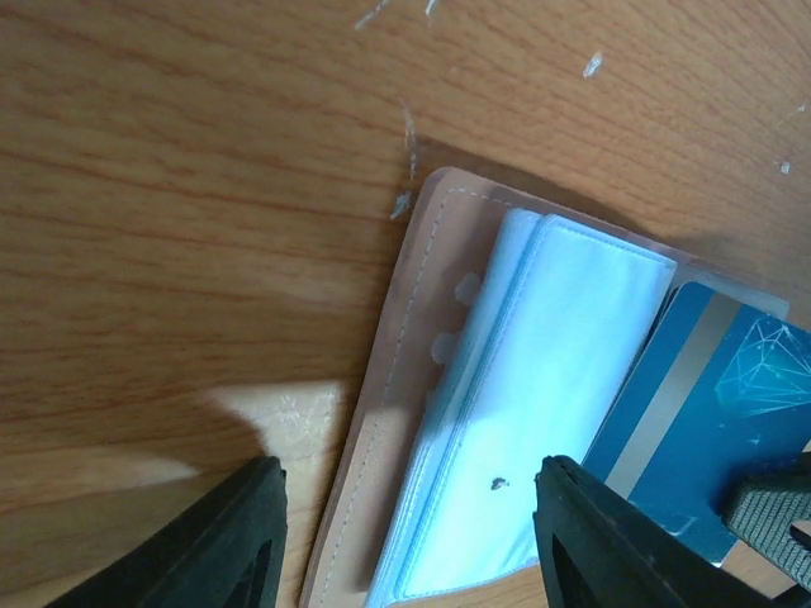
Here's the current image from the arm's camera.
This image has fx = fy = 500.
For 'the gripper does not have the blue credit card near (711, 411) on its ___ side' to be accurate in the camera view, which word goes in the blank, left or right?
Answer: Left.
If I add a logo on one half, which half makes it overlap the blue credit card near (711, 411), left or right?
Answer: Right.
If the frame stays fixed, which way must the picture move to put the card holder near (570, 298) in the centre, right or left?
Answer: Left.
Should a planner that only sees the right half of the picture be able to grasp the card holder near (570, 298)?
Answer: Yes.
